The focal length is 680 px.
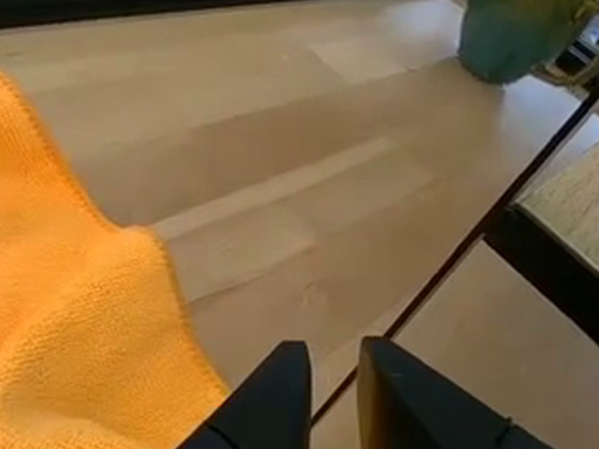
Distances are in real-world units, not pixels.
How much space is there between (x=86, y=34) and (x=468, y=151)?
11.13 inches

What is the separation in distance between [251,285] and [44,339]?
0.372ft

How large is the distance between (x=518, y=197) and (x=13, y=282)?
186 mm

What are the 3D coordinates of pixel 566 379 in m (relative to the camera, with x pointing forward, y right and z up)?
(0.372, 0.145, -0.084)

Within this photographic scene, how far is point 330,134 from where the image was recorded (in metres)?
0.44

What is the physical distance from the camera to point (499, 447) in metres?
0.07

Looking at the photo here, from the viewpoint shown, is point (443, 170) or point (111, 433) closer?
point (111, 433)

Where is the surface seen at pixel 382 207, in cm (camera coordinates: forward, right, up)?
(40.7, 4.9, 0.9)

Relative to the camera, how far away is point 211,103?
1.311 ft

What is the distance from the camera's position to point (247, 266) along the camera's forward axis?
31.8 cm

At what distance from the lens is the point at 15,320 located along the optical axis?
0.766 feet

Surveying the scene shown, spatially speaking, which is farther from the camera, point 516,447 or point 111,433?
point 111,433

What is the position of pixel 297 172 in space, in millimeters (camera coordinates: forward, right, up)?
(390, -2, 29)

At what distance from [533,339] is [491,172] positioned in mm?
159

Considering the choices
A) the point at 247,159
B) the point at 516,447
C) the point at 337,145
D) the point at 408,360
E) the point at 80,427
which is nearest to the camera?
the point at 516,447

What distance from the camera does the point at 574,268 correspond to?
138mm

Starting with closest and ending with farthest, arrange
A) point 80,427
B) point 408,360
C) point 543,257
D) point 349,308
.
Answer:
point 408,360 → point 543,257 → point 80,427 → point 349,308

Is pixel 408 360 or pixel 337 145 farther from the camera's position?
pixel 337 145

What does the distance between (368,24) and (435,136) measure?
0.486ft

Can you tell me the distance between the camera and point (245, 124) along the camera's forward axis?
1.313 ft

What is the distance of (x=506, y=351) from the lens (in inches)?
14.32

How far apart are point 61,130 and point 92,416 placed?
0.522ft

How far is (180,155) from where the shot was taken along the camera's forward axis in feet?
1.16
